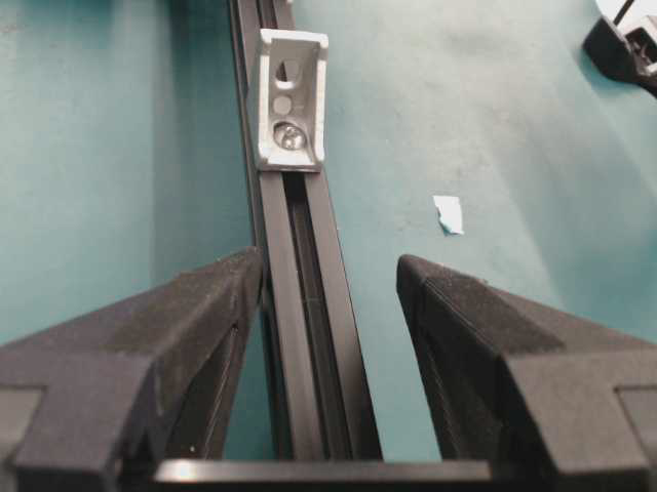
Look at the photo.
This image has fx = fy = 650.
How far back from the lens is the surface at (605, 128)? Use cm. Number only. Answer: 29.5
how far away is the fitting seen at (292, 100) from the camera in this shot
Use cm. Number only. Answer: 19.0
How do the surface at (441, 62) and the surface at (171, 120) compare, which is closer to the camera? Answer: surface at (171, 120)
